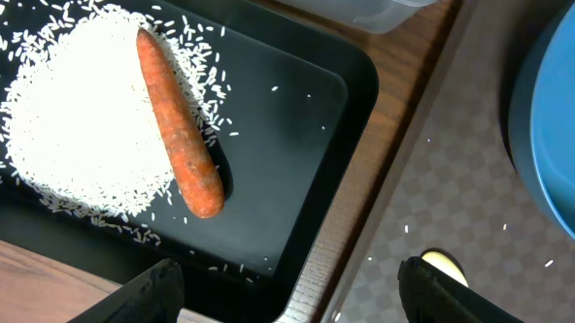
Prompt: Estimate the true distance between the spot at (182, 16) and the spot at (37, 86).
Response: About 11.2 cm

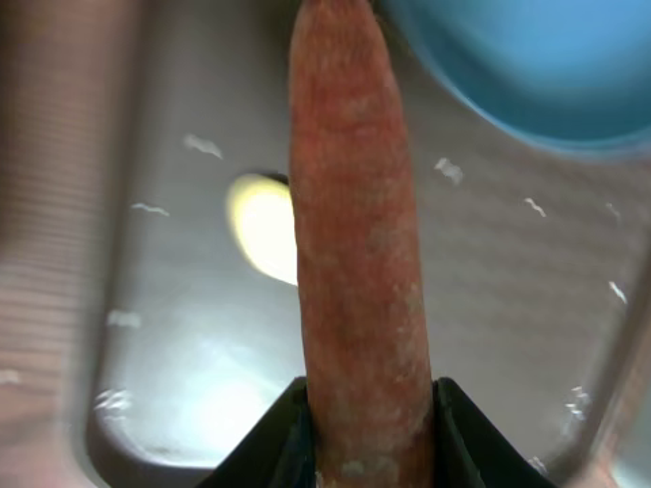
Prompt: Estimate the true distance between the spot at (544, 278) and the spot at (492, 119).
Response: About 9.9 cm

